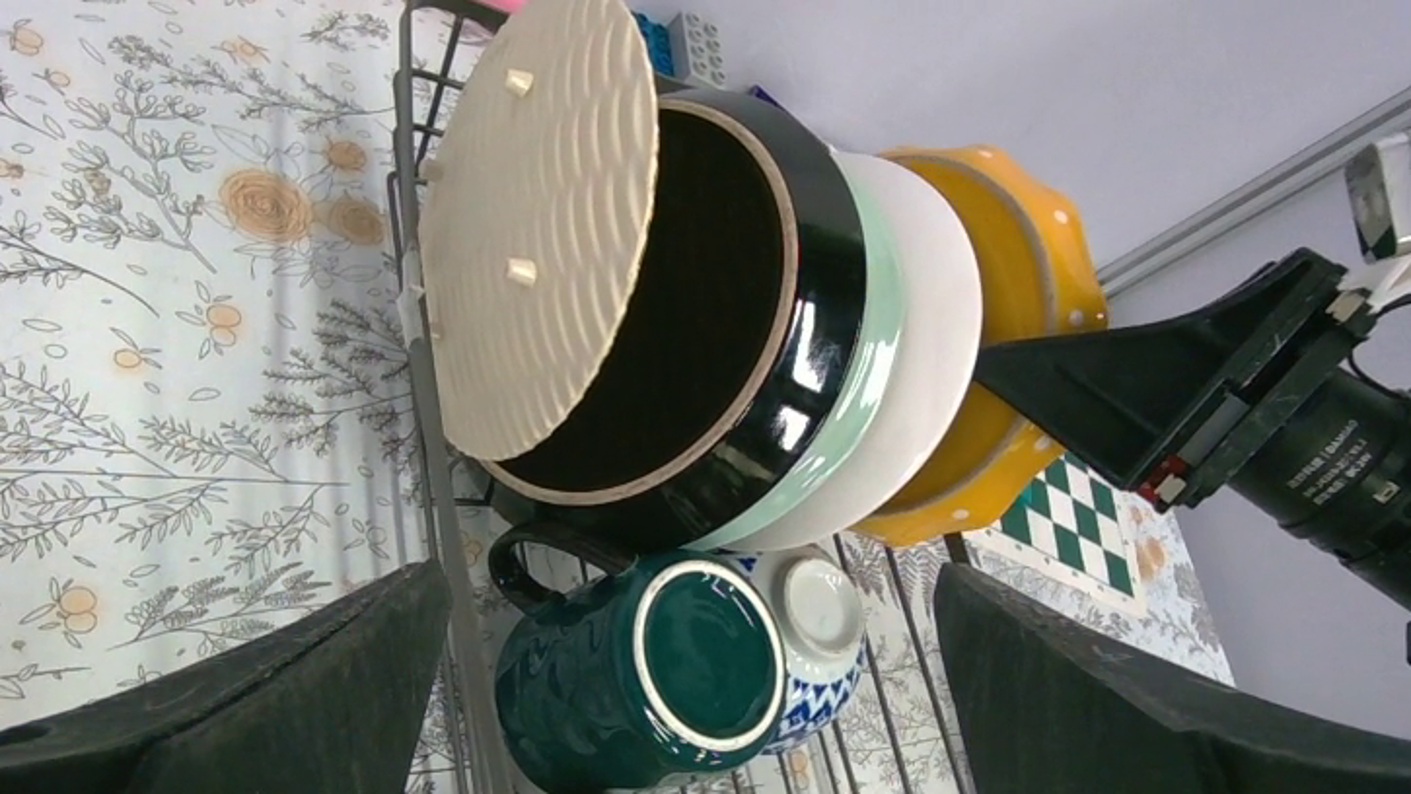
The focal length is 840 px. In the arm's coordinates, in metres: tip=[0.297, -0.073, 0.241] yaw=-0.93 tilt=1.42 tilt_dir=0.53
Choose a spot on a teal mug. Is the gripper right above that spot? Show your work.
Teal mug: at (643, 656)
Where the gripper would land: (335, 771)
Offset right in the picture ≈ 0.067 m
Offset up in the picture ≈ 0.029 m
Picture right, in the arm's axes = (cos(yaw), sin(yaw)) = (cos(-0.93), sin(-0.93)) = (0.598, -0.802)
Picture up, in the arm's axes = (-sin(yaw), cos(yaw)) = (0.802, 0.598)
Move = offset right × picture right + offset up × picture up = 0.067 × (0.598, -0.802) + 0.029 × (0.802, 0.598) = (0.063, -0.036) m
Goal = tip + move = (0.297, -0.073) + (0.063, -0.036) = (0.360, -0.109) m
Distance to move = √(0.063² + (-0.036)²) = 0.073 m
Lined up (within 0.02 m)? 0.073 ≥ 0.02, so no
